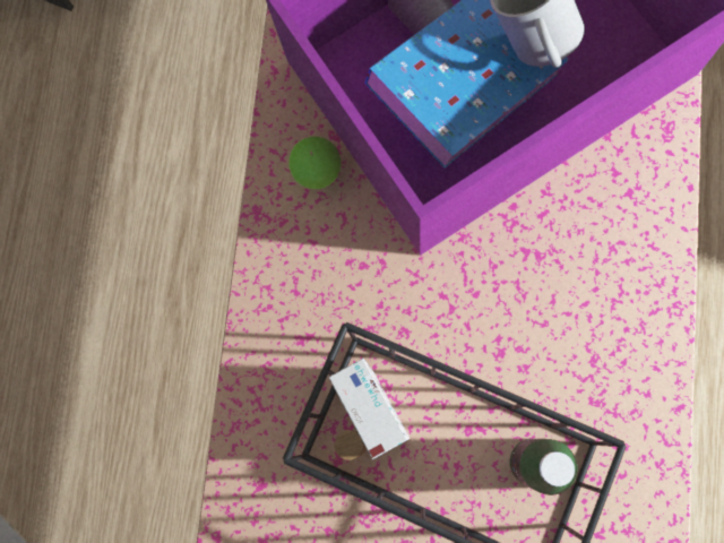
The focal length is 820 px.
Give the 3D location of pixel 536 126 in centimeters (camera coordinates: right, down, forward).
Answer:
(21.0, -17.4, 98.8)

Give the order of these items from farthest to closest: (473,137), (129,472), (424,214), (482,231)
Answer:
(129,472) > (482,231) > (473,137) > (424,214)

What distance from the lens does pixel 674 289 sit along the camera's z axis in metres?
0.942

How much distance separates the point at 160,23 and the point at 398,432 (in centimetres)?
149.1

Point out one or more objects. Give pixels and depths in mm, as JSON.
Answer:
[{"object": "mug", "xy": [541, 28], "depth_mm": 822}, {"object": "cylinder", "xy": [350, 445], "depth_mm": 865}, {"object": "box", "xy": [369, 408], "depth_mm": 770}, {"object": "bottle", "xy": [544, 465], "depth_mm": 758}]

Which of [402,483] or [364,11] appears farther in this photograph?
[364,11]

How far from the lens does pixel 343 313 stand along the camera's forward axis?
0.964 m

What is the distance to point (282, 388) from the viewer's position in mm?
952

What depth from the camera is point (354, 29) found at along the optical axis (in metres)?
1.028

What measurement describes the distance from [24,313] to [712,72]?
162.6 cm

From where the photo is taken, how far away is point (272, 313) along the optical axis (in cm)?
97.0

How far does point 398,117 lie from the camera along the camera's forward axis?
2.984 ft

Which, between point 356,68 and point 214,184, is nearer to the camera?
point 356,68

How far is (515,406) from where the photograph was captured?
87.4cm

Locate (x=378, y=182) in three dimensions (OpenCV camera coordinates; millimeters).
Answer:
(18, -100, 927)

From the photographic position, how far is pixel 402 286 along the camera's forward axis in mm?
965

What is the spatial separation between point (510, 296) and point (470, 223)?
9.9cm

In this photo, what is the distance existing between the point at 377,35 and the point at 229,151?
35.95 inches
